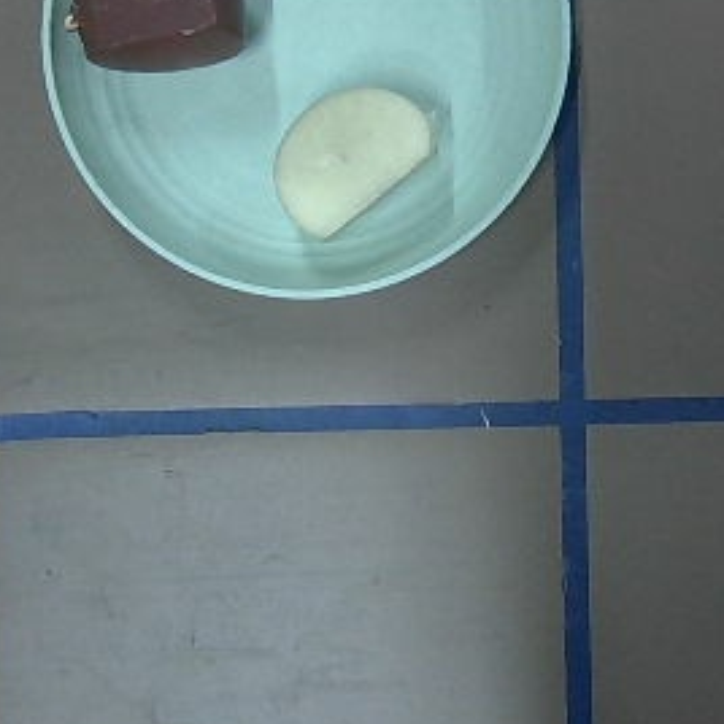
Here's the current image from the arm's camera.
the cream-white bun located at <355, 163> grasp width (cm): 4.6
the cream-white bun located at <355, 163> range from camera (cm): 49.3
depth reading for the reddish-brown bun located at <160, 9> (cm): 45.7
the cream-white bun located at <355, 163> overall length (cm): 6.6
